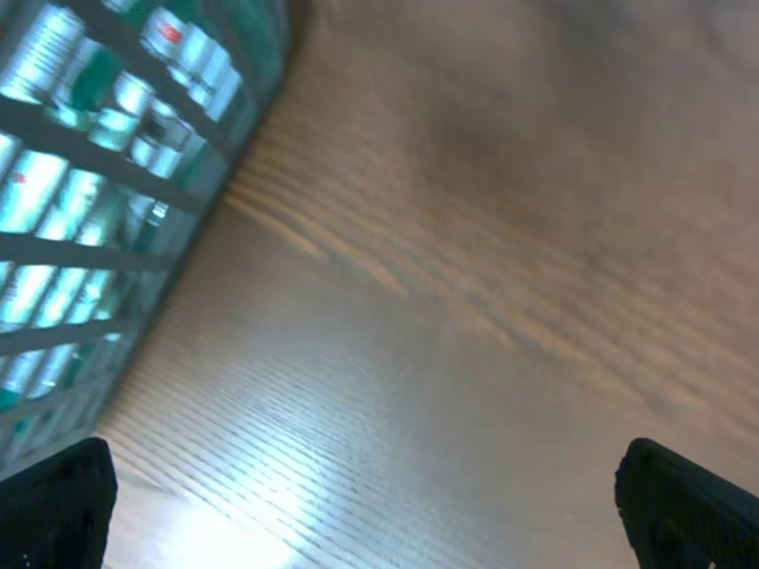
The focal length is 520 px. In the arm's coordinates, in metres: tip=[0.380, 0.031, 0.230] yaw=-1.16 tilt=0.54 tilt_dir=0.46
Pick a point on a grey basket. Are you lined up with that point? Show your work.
Grey basket: at (29, 293)
Spot straight below the gripper: (377, 366)
Offset right in the image ≈ -0.125 m
Offset up in the image ≈ 0.037 m
Image right, in the arm's axes = (cos(yaw), sin(yaw)) = (cos(-1.16), sin(-1.16)) = (0.399, -0.917)
Image up, in the arm's axes = (-sin(yaw), cos(yaw)) = (0.917, 0.399)
Move = offset right * image right + offset up * image up = -0.125 * (0.399, -0.917) + 0.037 * (0.917, 0.399) = (-0.016, 0.129) m
New position = tip + move = (0.380, 0.031) + (-0.016, 0.129) = (0.364, 0.160) m
Length of the move = sqrt((-0.016)^2 + 0.129^2) = 0.130 m
Lined up (within 0.02 m)? 0.130 >= 0.02, so no
